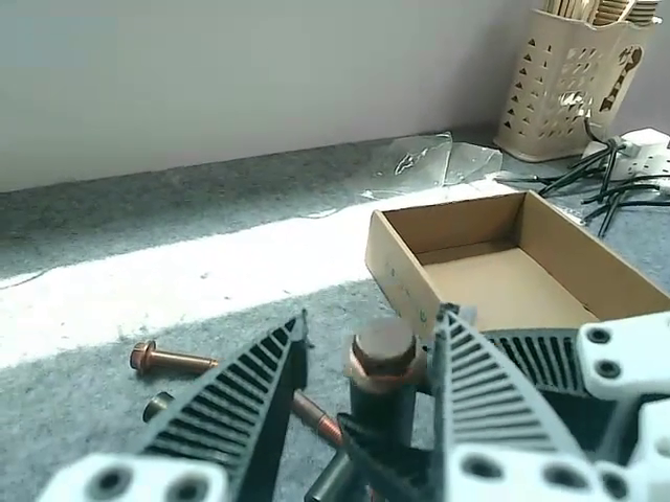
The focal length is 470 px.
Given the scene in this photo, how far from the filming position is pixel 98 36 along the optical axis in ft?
1.280

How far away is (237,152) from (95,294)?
233mm

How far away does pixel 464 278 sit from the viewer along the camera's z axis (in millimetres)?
380

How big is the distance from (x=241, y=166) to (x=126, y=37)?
0.156 m

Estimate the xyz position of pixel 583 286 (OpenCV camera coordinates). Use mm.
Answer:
(191, 28, 363)

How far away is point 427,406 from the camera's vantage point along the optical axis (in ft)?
0.919

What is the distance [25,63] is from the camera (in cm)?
37.7

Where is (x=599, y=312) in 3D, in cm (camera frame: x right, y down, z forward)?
(19.7, 4.6, 35.3)

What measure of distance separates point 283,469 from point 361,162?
1.187 ft

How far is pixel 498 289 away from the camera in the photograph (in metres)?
0.373

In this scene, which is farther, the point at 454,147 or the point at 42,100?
the point at 454,147

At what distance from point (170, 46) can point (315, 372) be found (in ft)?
1.039

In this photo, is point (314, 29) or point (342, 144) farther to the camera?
point (342, 144)

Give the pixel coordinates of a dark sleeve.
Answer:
(378, 413)

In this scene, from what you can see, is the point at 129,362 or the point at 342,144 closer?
the point at 129,362

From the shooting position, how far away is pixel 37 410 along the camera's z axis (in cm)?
25.6

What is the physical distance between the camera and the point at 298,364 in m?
0.121

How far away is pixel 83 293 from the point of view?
330 millimetres
